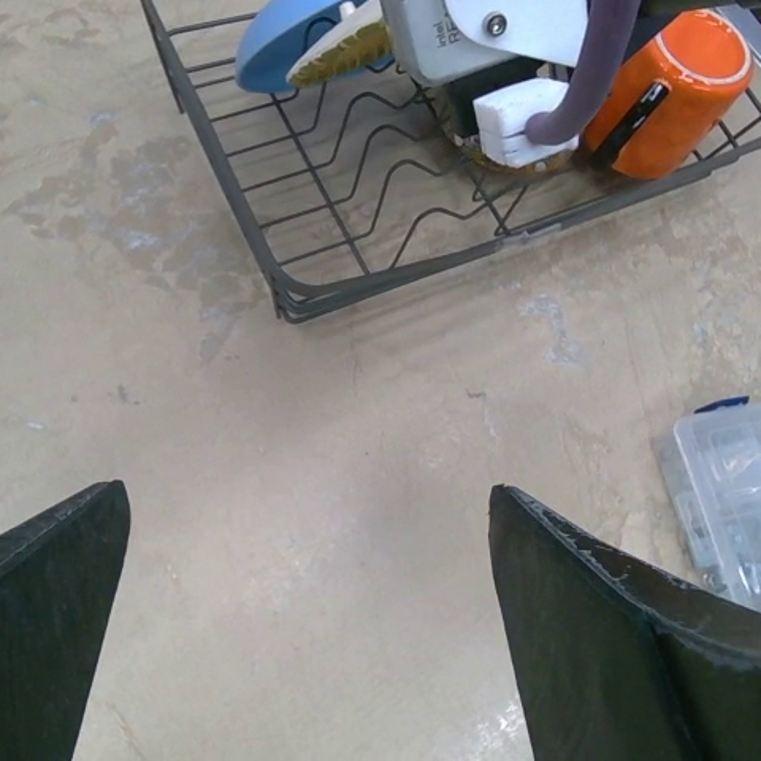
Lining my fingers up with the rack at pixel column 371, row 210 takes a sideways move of 3.0 cm to the right.
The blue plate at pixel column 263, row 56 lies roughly 32.0 cm from the fingertips.
